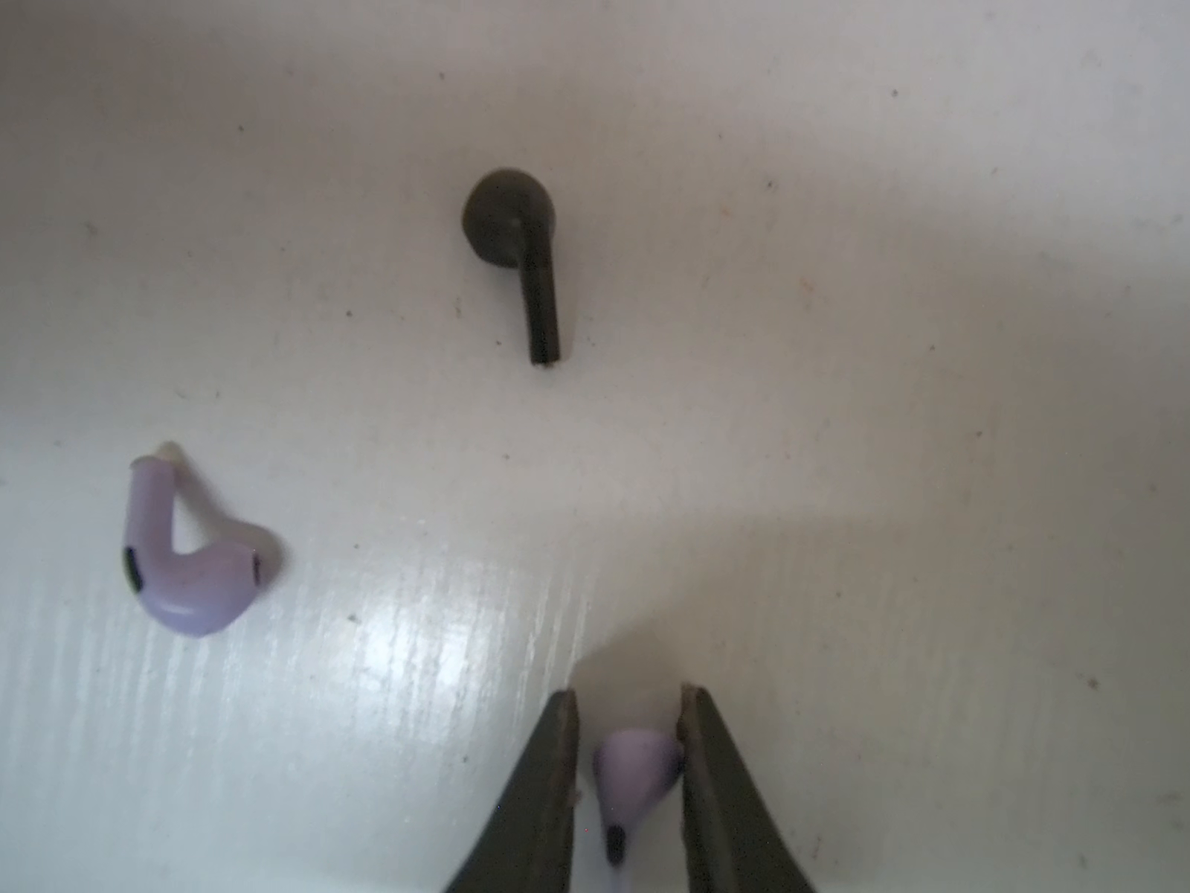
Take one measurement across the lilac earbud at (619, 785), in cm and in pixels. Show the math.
Actual span ≈ 1.3 cm
Endpoints: (592, 768), (653, 808)
Span in the image = √((653 − 592)² + (808 − 768)²) = 73 px
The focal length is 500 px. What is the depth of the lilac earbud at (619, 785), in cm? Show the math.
Depth = focal length × actual span / span in the image = 500 × 1.3 / 73 = 8.9 cm
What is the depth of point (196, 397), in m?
0.10
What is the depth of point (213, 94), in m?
0.10
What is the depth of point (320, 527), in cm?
9.6
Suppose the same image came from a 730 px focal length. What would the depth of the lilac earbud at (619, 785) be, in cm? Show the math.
Depth = focal length × actual span / span in the image = 730 × 1.3 / 73 = 13.0 cm
